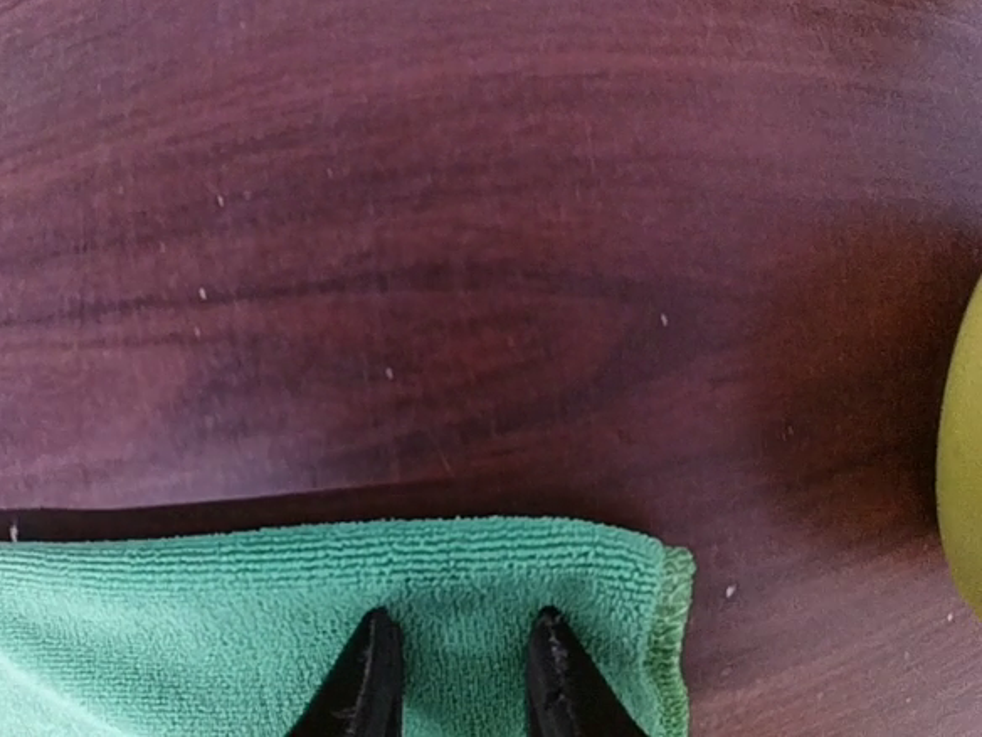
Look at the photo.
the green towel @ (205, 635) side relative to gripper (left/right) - Left.
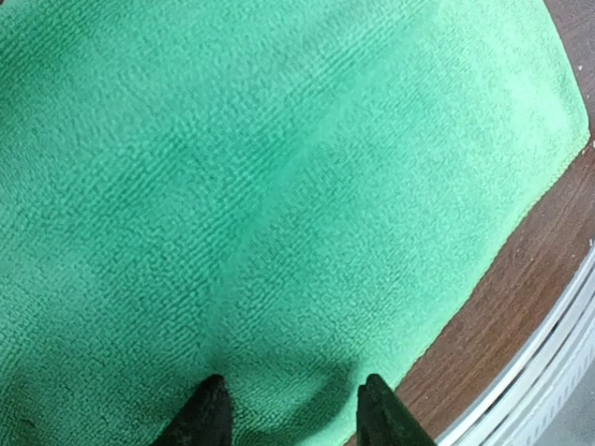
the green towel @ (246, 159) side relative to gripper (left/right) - Left.
